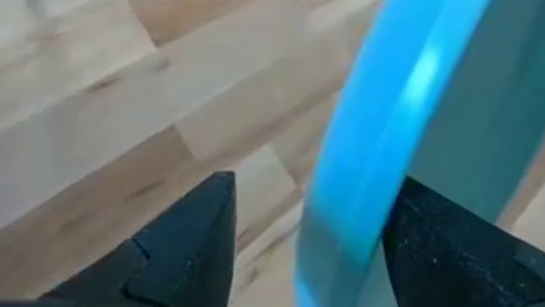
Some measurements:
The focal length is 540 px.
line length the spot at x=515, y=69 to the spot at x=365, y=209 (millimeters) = 134
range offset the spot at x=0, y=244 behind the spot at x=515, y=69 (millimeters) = 77
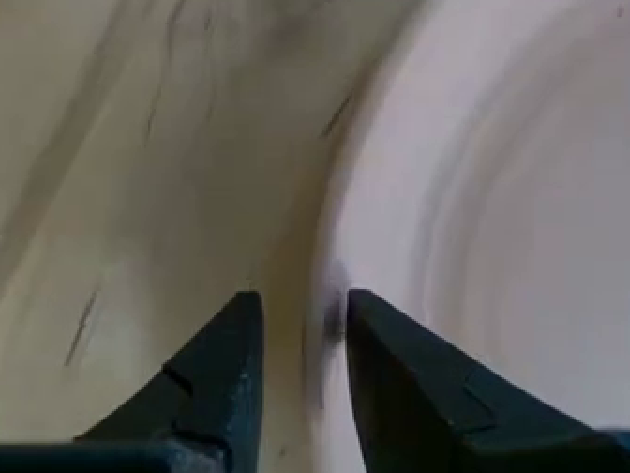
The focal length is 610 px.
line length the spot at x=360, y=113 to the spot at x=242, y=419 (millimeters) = 73
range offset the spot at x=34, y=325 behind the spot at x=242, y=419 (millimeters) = 53
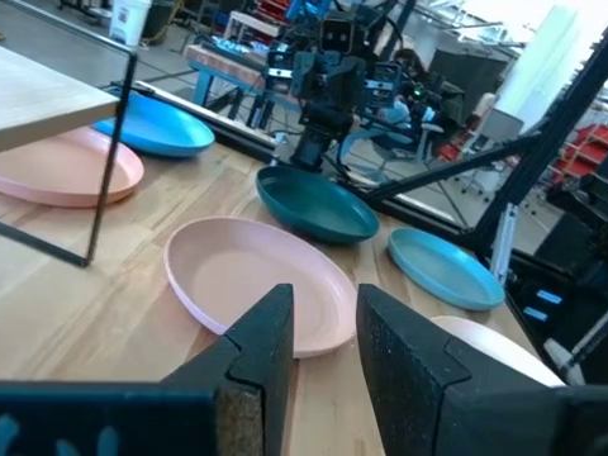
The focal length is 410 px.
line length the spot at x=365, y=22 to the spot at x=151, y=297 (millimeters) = 489
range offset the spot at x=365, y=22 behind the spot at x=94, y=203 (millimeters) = 185
